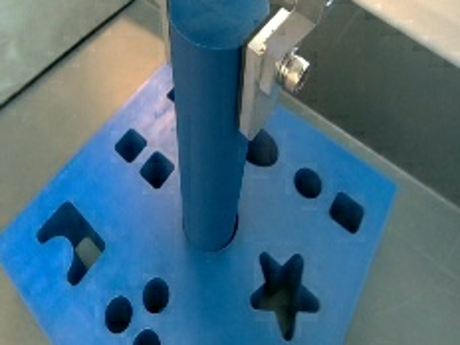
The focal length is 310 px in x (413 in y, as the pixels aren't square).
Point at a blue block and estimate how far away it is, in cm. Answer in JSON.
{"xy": [189, 306], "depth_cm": 20.5}
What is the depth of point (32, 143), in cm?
34.0
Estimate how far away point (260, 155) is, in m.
0.296
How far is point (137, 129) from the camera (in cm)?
27.9
